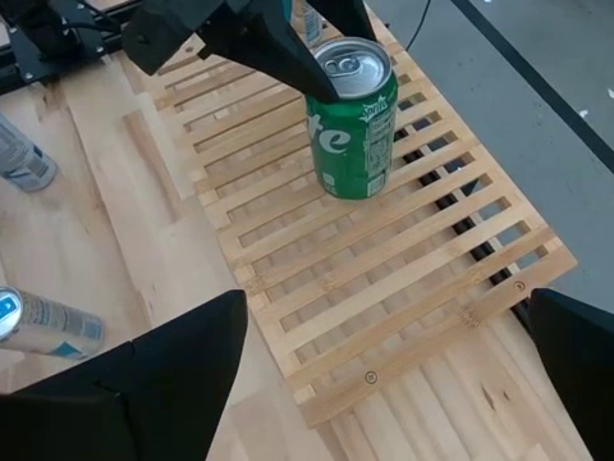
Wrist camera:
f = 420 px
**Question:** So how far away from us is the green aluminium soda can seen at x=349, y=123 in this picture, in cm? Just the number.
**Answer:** 26.9

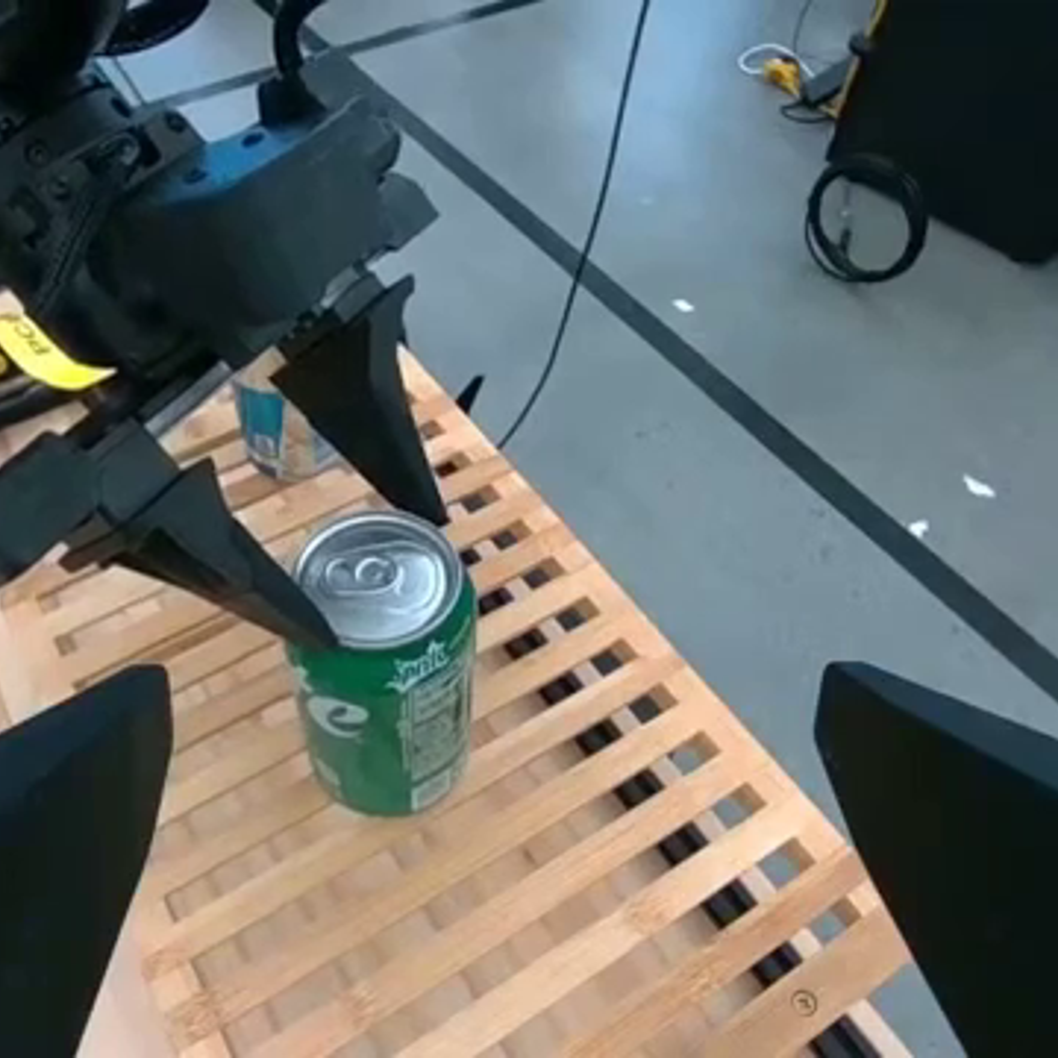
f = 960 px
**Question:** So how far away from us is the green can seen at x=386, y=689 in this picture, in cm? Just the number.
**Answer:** 30.0

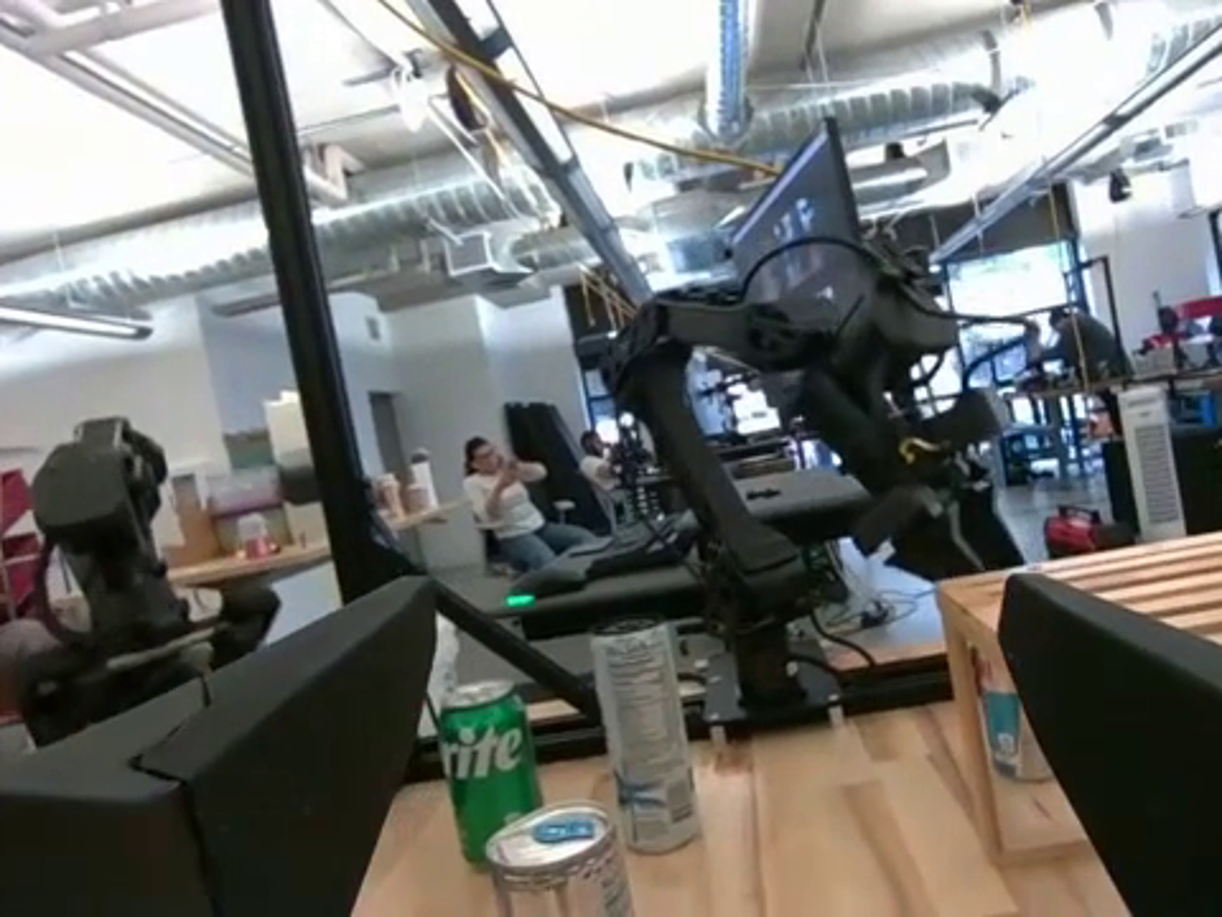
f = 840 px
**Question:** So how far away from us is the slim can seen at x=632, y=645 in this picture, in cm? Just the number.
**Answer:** 56.8

